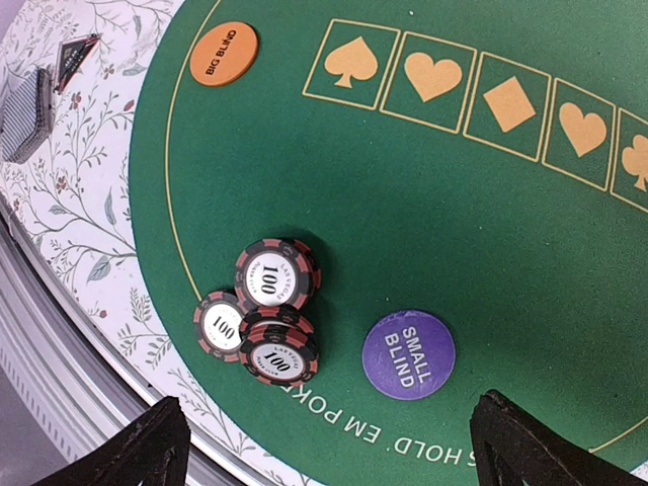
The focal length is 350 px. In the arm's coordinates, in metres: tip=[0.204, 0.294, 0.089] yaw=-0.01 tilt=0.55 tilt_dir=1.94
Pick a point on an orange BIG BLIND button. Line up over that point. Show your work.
Orange BIG BLIND button: at (224, 55)
Spot straight below the gripper: (362, 354)
Gap right in the picture ~ -0.079 m
Gap up in the picture ~ 0.178 m
Picture right, in the arm's axes = (cos(yaw), sin(yaw)) = (cos(-0.01), sin(-0.01)) = (1.000, -0.010)
Picture up, in the arm's axes = (-sin(yaw), cos(yaw)) = (0.010, 1.000)
Move = gap right * picture right + gap up * picture up = -0.079 * (1.000, -0.010) + 0.178 * (0.010, 1.000) = (-0.077, 0.179) m
New position = tip + move = (0.204, 0.294) + (-0.077, 0.179) = (0.127, 0.473) m
Distance to move = sqrt((-0.077)**2 + 0.179**2) = 0.195 m
Lined up before moving (within 0.02 m)? 0.195 >= 0.02, so no
